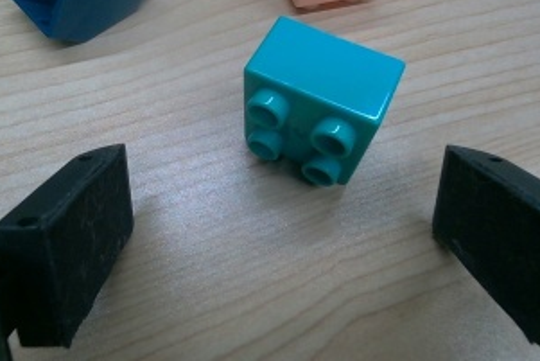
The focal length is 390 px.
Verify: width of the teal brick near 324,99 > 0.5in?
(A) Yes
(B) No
(A) Yes
